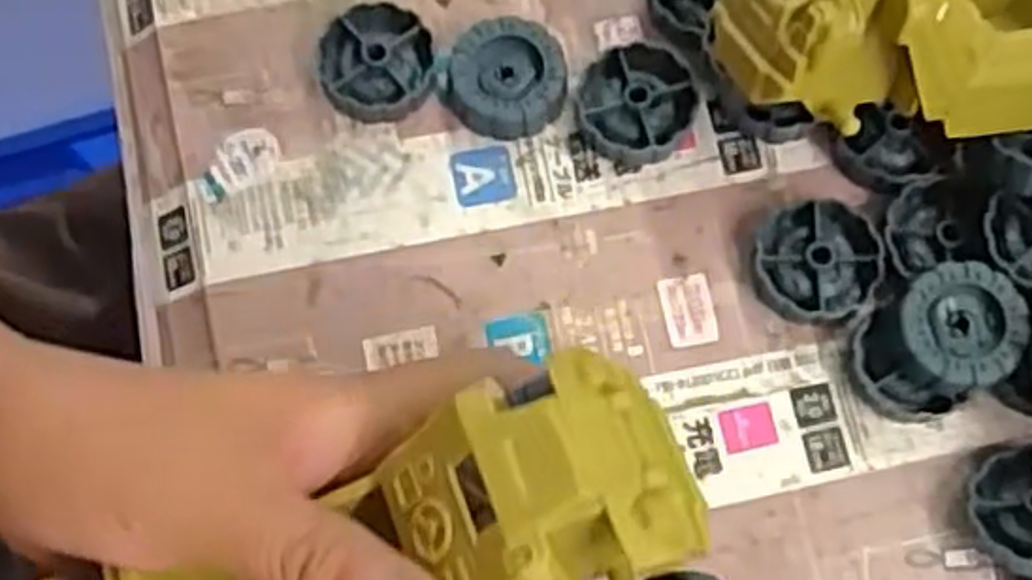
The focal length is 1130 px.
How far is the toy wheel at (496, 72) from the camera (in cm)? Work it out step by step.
Edge pixels: (440, 79), (569, 79)
Physical size ≈ 4.2 cm
Size in the image = 569 − 440 = 129 px
Distance from the camera = focal length × physical size ÷ size in the image = 1130 × 4.2 ÷ 129 = 36.8 cm
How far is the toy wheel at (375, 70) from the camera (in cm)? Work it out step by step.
Edge pixels: (374, 1), (374, 125)
Physical size ≈ 4.1 cm
Size in the image = 125 − 1 = 124 px
Distance from the camera = focal length × physical size ÷ size in the image = 1130 × 4.1 ÷ 124 = 37.4 cm
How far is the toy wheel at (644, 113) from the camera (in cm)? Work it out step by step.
Edge pixels: (635, 41), (635, 170)
Physical size ≈ 4.2 cm
Size in the image = 170 − 41 = 129 px
Distance from the camera = focal length × physical size ÷ size in the image = 1130 × 4.2 ÷ 129 = 36.8 cm
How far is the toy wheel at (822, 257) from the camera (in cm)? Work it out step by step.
Edge pixels: (744, 262), (884, 262)
Physical size ≈ 4.4 cm
Size in the image = 884 − 744 = 140 px
Distance from the camera = focal length × physical size ÷ size in the image = 1130 × 4.4 ÷ 140 = 35.5 cm
